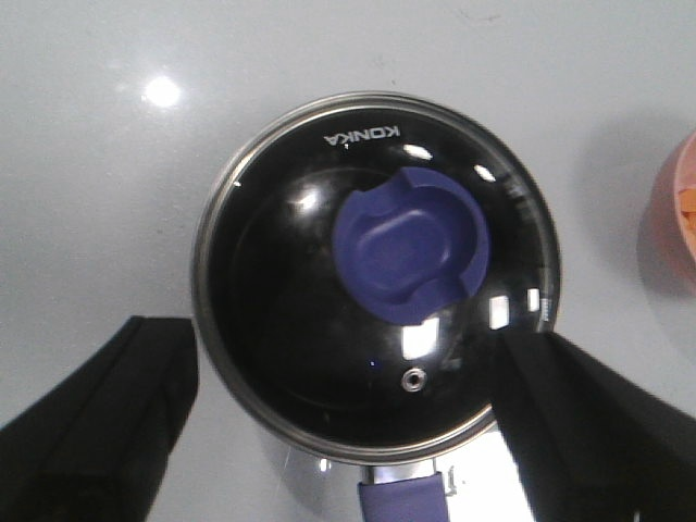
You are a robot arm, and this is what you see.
From the viewpoint of this photo, the spot at pixel (567, 455) is 0.08 m away.
From the camera's viewpoint, the closer of the spot at pixel (135, 353) and the spot at pixel (48, 20) is the spot at pixel (135, 353).
The photo places the spot at pixel (163, 259) at a depth of 0.32 m.
Depth comparison of the spot at pixel (270, 378) and the spot at pixel (60, 58): the farther is the spot at pixel (60, 58).
The estimated depth of the spot at pixel (408, 265) from the camera is 0.20 m.
